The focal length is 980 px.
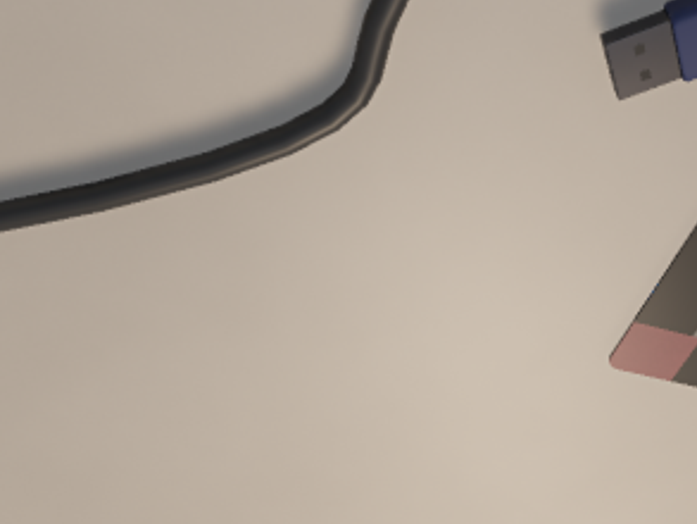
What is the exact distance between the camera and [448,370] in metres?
0.231

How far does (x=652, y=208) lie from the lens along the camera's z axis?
0.204 m

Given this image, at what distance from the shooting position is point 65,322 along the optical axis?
0.219 meters

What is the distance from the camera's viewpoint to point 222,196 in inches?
7.88

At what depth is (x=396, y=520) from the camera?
265mm
